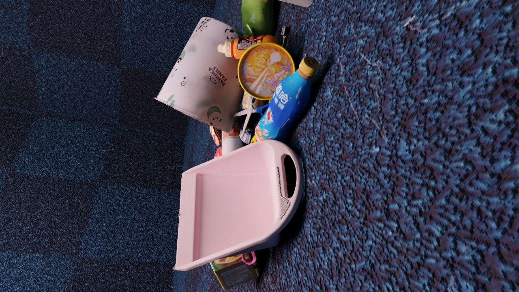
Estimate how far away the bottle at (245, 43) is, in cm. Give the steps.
Edge pixels: (217, 50), (278, 42)
Physical span ≈ 14.7 cm
Span in the image = √((278 - 217)² + (50 - 42)²) = 62 px
Focal length ≈ 370 px
Distance from the camera = focal length · physical span / span in the image = 370 · 14.7 / 62 = 87.7 cm
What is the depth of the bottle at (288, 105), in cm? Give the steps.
Edge pixels: (312, 56), (269, 139)
Physical span ≈ 17.2 cm
Span in the image = √((312 - 269)² + (139 - 56)²) = 93 px
Distance from the camera = focal length · physical span / span in the image = 370 · 17.2 / 93 = 68.4 cm
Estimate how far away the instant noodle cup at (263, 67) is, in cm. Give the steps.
Edge pixels: (282, 46), (244, 90)
Physical span ≈ 12.6 cm
Span in the image = √((282 - 244)² + (90 - 46)²) = 58 px
Distance from the camera = focal length · physical span / span in the image = 370 · 12.6 / 58 = 80.4 cm
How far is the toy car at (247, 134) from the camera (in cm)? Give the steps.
Edge pixels: (248, 126), (248, 144)
Physical span ≈ 5.1 cm
Span in the image = 144 - 126 = 18 px
Distance from the camera = focal length · physical span / span in the image = 370 · 5.1 / 18 = 104.8 cm
